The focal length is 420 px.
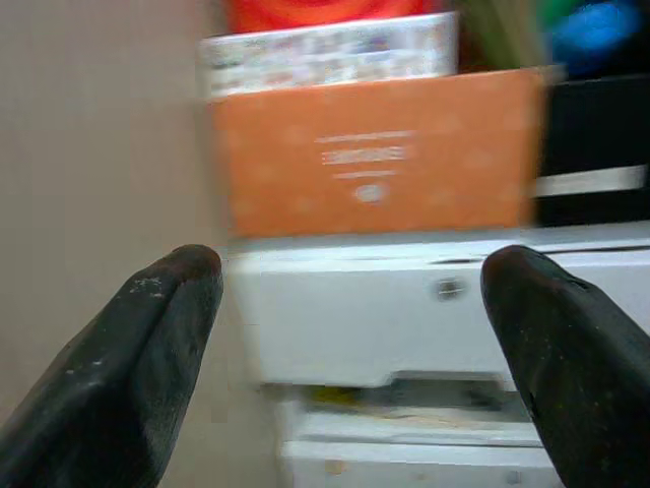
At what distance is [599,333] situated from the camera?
0.062 meters

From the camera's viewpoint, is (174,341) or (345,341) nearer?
(174,341)

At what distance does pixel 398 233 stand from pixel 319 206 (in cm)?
7.8

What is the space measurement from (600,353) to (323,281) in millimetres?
342

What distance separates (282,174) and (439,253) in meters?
0.160

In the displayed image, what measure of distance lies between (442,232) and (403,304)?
0.077m

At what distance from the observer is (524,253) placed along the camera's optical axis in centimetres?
8.8

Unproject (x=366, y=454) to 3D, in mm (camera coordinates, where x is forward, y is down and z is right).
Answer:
(536, 274, 51)

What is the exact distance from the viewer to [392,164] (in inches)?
13.99

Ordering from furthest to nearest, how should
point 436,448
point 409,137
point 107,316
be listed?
point 436,448, point 409,137, point 107,316

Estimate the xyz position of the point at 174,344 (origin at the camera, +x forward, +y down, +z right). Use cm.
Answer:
(7.0, 1.7, -2.6)

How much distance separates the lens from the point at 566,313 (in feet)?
0.224

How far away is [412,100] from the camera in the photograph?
33.3 cm

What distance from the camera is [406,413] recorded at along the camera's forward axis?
1.768 feet

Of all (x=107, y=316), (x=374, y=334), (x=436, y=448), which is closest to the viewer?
(x=107, y=316)

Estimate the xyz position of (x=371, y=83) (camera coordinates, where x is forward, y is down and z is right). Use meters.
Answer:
(0.334, -0.130, 0.036)

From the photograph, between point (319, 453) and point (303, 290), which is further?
point (319, 453)

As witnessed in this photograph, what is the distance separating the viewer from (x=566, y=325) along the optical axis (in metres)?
0.068

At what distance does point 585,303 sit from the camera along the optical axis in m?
0.068

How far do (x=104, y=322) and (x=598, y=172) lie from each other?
0.377m

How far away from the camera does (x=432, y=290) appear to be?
0.383m

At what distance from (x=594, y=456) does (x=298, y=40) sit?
362 mm

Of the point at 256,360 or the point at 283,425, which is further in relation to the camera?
the point at 283,425
